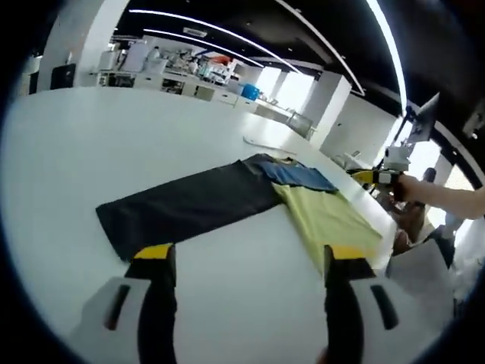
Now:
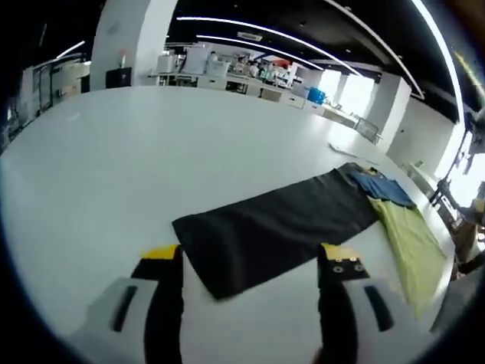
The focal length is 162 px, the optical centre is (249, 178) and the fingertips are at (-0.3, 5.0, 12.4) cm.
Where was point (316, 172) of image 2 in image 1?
[219, 164]
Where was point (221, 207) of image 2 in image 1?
[135, 193]
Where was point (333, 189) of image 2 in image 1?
[233, 177]
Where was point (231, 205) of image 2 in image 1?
[142, 192]
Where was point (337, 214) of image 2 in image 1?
[232, 198]
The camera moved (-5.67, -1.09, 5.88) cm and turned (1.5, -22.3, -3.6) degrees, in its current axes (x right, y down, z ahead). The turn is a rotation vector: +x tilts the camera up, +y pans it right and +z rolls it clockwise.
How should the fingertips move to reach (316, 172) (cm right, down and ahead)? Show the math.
Match in image 1: (219, 164)
Lens distortion: too large to triangulate
Estimated depth ≈ 30.5 cm
Right of the camera ≈ 13.4 cm
Down from the camera ≈ -1.2 cm
From the fingertips = (right, down, depth) − fingertips = (13.4, -1.2, 30.5) − (-0.3, 5.0, 12.4) = (13.7, -6.2, 18.1) cm
Between the fingers? no
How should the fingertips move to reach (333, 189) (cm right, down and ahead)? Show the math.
Match in image 1: (233, 177)
Lens distortion: too large to triangulate
Estimated depth ≈ 26.7 cm
Right of the camera ≈ 15.5 cm
Down from the camera ≈ 2.0 cm
From the fingertips = (right, down, depth) − fingertips = (15.5, 2.0, 26.7) − (-0.3, 5.0, 12.4) = (15.8, -3.0, 14.3) cm
Between the fingers? no
